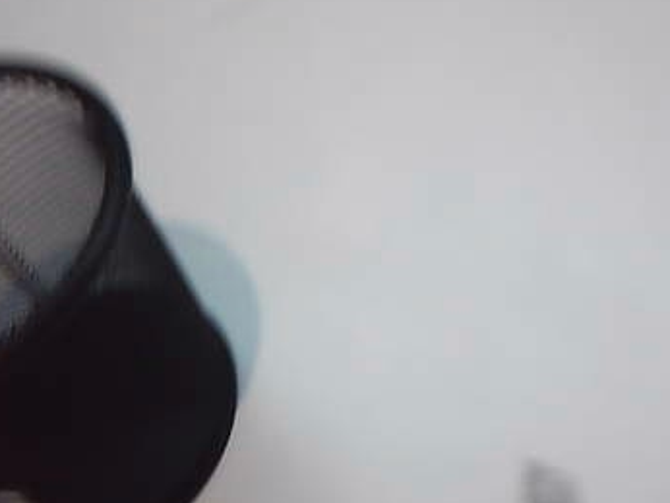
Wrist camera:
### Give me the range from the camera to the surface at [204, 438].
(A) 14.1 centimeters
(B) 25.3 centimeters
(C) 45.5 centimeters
B

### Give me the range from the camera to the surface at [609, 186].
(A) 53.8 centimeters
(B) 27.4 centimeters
B

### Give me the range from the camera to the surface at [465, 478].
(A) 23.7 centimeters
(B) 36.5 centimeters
A

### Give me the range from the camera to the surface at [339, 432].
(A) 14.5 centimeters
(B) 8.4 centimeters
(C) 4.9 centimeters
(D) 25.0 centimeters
D

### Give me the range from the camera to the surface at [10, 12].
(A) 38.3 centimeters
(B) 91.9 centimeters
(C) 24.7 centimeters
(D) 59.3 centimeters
A

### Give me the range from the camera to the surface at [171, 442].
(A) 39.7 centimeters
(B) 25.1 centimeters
B

